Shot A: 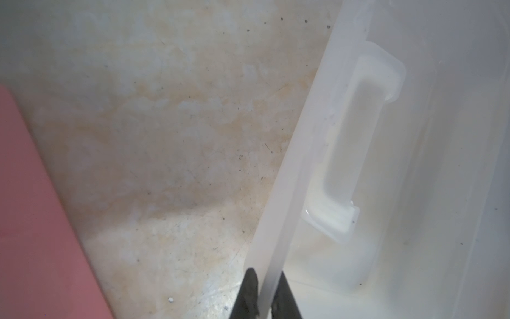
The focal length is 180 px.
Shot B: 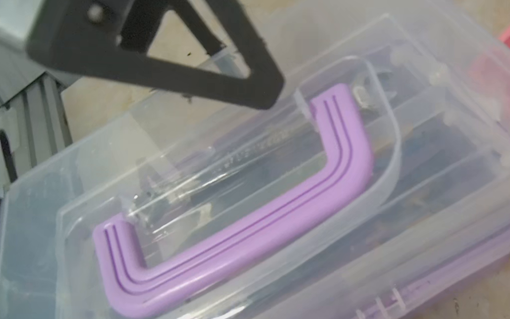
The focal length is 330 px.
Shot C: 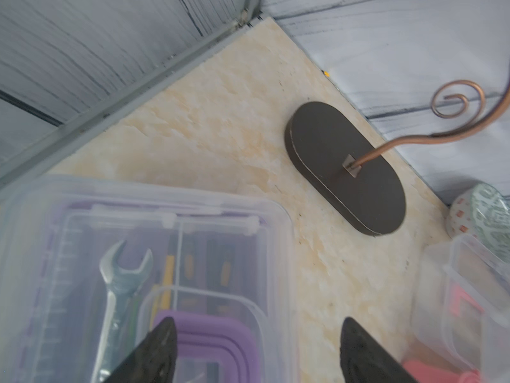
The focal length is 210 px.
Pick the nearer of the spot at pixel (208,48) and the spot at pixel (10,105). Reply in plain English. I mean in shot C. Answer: The spot at pixel (10,105) is nearer the lens.
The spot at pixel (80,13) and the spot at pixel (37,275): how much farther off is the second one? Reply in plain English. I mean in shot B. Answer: Around 6.9 centimetres deeper.
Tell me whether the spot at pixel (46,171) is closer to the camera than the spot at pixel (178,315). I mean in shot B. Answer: No
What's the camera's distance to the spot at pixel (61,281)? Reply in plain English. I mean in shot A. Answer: I'd estimate 12.8 centimetres.
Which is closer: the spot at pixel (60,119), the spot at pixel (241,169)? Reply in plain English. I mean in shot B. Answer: The spot at pixel (241,169) sits closer.
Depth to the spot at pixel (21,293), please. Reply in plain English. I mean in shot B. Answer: Close to 17.7 centimetres.
